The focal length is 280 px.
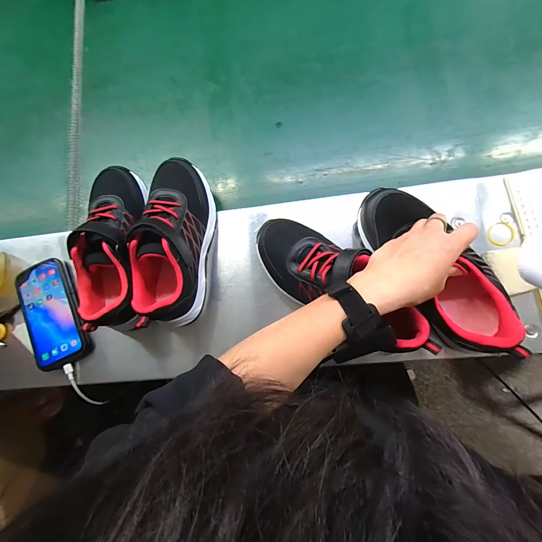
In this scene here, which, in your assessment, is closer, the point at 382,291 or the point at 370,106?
the point at 382,291

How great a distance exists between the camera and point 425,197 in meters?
0.415

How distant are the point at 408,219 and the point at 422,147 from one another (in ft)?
0.511

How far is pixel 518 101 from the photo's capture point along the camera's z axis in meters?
0.430

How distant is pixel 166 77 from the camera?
49.3 centimetres

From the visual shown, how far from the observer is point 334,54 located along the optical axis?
0.473 m

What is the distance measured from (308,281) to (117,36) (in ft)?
1.911

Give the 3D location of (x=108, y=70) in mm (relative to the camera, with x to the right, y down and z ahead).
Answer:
(-294, -363, 506)

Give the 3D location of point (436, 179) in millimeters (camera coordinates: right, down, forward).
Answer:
(249, -139, 422)

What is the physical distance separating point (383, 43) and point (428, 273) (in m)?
0.428

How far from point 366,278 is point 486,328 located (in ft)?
0.628

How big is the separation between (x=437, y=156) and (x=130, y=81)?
0.531 m

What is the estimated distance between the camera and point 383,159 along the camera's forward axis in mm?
438

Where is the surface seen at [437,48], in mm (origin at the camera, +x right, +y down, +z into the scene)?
(269, -360, 453)

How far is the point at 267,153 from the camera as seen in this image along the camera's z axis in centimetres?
46.5

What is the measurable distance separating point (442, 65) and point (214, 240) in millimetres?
462

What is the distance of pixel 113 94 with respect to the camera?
49.3 centimetres

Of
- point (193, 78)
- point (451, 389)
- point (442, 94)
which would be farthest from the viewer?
point (451, 389)

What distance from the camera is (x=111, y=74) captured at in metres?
0.504

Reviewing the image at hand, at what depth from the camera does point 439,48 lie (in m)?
0.452

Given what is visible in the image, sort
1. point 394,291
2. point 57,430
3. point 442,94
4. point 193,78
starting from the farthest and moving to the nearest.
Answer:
point 57,430
point 193,78
point 442,94
point 394,291
